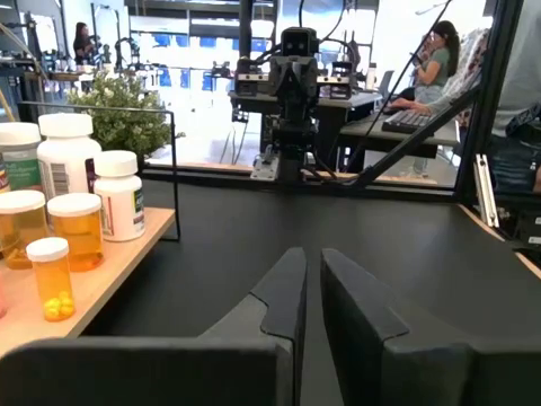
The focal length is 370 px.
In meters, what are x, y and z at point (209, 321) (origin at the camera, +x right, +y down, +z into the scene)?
(-0.060, 0.117, 0.360)

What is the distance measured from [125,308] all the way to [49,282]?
4.32 inches

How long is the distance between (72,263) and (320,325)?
0.247 m

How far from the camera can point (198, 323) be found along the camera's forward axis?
35.7 cm

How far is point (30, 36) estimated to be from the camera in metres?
4.236

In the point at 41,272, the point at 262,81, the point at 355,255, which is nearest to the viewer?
the point at 41,272

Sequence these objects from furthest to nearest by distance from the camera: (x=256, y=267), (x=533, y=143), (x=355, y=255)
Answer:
(x=533, y=143)
(x=355, y=255)
(x=256, y=267)

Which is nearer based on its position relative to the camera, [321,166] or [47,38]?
[321,166]

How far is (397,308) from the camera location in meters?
0.068

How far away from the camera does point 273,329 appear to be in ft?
0.201

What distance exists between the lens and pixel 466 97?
68.9cm

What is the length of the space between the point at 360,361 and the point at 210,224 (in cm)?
52.3

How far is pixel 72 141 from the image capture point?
0.400 meters

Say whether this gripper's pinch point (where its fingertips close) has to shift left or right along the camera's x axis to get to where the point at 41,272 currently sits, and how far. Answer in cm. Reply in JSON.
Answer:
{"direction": "left", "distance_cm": 18.1}

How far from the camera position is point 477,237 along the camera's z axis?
585mm

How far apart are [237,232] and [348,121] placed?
3.058ft

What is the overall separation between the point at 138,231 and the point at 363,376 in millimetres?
394

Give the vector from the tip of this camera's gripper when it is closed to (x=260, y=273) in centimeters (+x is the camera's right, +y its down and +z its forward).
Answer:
(-2.4, 6.7, 34.2)

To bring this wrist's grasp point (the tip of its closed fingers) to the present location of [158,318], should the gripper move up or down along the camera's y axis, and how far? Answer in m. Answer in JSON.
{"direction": "down", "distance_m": 0.094}

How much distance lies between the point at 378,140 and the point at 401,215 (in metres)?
0.567

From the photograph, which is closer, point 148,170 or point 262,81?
point 262,81

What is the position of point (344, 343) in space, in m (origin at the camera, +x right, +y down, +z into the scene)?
(0.017, 0.031, 0.081)

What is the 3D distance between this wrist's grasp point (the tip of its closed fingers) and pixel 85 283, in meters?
0.293

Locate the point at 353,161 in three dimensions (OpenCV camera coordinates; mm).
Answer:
(264, -131, 1160)

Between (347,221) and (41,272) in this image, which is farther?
(347,221)

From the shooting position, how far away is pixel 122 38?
13.644 feet

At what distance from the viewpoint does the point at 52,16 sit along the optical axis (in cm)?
426.3
